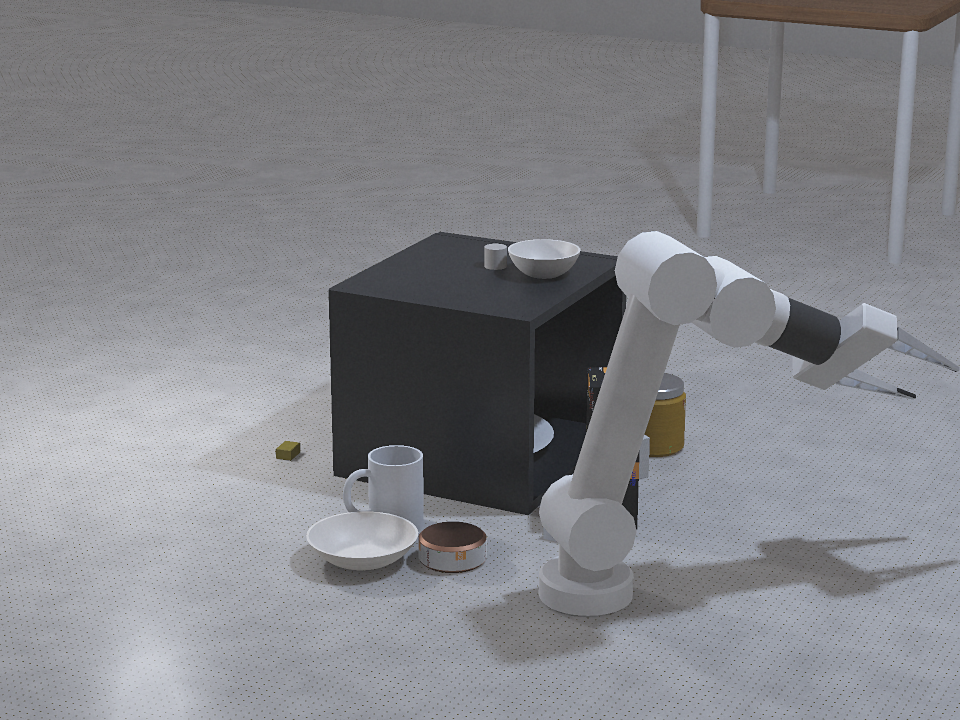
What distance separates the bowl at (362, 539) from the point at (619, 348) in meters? 0.46
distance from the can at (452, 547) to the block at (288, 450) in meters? 0.43
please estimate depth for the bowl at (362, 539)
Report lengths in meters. 2.52
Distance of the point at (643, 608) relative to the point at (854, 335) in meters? 0.41
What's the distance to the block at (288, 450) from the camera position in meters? 2.78
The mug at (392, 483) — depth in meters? 2.52
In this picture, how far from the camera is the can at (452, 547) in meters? 2.43
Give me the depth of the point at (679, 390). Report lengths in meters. 2.78
